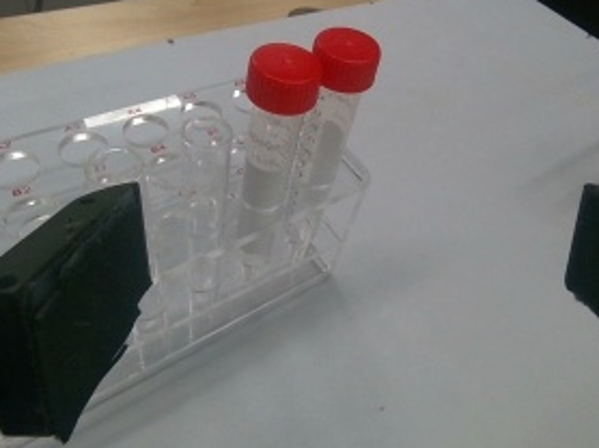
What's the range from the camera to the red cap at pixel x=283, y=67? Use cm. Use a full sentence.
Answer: From where the picture was taken, the red cap at pixel x=283, y=67 is about 12.9 centimetres away.
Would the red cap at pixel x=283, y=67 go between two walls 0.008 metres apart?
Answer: no
